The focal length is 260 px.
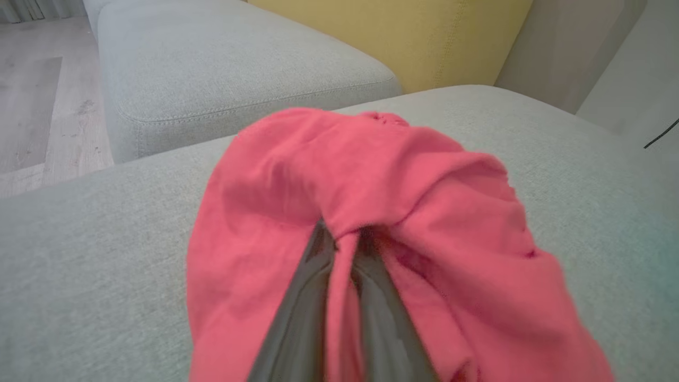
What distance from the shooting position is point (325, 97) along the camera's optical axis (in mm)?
470

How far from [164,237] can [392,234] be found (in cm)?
14.1

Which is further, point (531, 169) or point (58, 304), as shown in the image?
point (531, 169)

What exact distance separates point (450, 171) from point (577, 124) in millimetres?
437

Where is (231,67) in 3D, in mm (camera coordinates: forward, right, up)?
(436, -184, 230)

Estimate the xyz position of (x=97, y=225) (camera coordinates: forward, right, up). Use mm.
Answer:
(157, -153, -14)

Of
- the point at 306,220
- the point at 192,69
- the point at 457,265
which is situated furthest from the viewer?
the point at 192,69

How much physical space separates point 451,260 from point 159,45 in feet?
2.13

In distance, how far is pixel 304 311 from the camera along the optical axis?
0.06m

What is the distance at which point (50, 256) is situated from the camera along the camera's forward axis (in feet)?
0.45

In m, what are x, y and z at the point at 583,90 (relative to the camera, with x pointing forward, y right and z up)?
(0.604, 0.596, 0.274)

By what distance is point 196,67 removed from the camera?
423 mm

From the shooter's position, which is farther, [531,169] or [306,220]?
[531,169]

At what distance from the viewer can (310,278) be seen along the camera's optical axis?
7.1 centimetres

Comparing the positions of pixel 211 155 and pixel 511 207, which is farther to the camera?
pixel 211 155

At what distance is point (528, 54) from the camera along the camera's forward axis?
0.65 metres

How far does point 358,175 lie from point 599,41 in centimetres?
81.0

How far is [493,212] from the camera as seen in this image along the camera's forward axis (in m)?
0.08

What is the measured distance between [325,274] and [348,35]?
0.82m

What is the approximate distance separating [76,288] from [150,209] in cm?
6.0

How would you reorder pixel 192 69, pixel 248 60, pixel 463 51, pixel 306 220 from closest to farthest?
pixel 306 220 < pixel 192 69 < pixel 248 60 < pixel 463 51

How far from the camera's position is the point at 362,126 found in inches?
3.71

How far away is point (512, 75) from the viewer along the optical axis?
0.71 m
